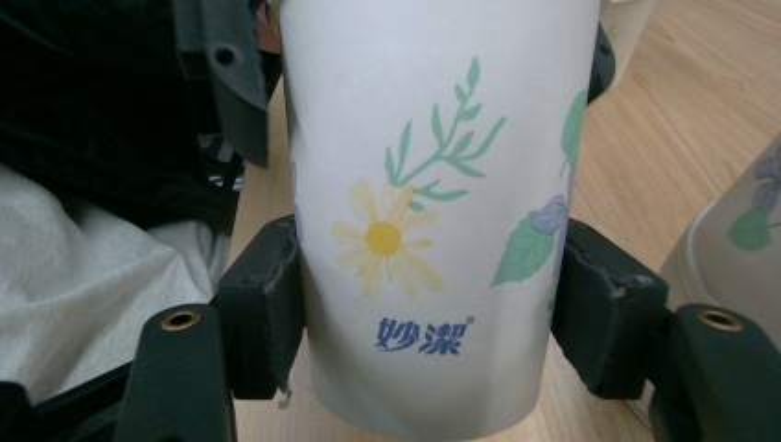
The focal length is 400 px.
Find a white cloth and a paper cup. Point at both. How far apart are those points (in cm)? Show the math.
White cloth: at (113, 282), depth ≈ 24.0 cm
Paper cup: at (437, 85), depth ≈ 5.7 cm
Gap across the image ≈ 18.3 cm
Depth gap = 24.0 − 5.7 = 18.3 cm
Straight-line distance = √(gap across the image² + depth gap²) = √(18.3² + 18.3²) = 25.9 cm
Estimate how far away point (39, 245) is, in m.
0.245
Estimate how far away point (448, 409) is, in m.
0.076
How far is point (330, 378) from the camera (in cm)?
8.3
